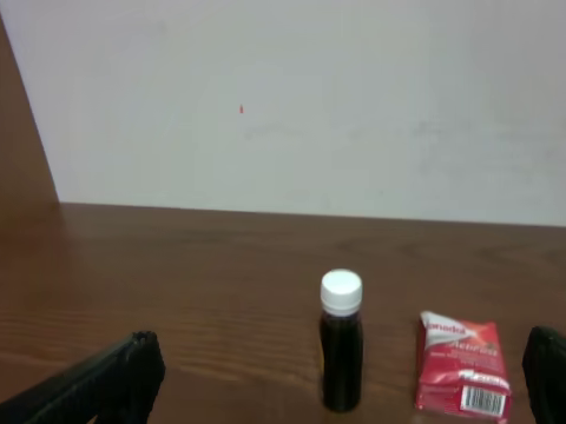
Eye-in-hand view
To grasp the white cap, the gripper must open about 1.1 in.
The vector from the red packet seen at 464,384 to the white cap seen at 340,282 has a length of 5.1 in.
